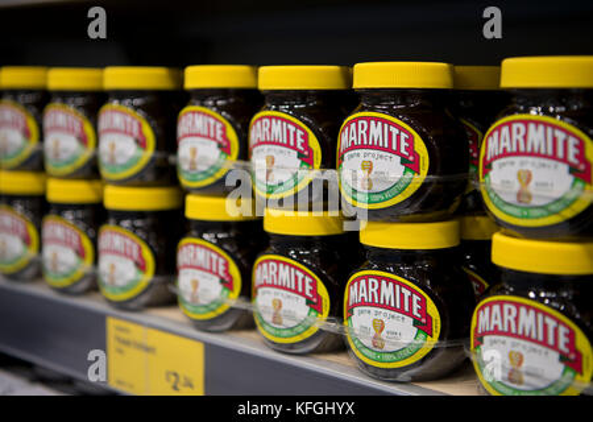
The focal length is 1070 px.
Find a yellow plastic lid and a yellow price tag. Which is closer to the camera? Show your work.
Yellow plastic lid: at (411, 235), depth ≈ 65.3 cm
Yellow price tag: at (153, 360), depth ≈ 79.1 cm
Comparison: 65.3 < 79.1
Closer: yellow plastic lid
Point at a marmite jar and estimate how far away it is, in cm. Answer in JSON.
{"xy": [409, 302], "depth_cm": 64.5}
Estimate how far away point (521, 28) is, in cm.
72.4
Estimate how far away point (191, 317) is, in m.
0.772
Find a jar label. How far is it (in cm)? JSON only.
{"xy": [380, 160], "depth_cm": 64.0}
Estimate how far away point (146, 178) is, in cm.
82.5
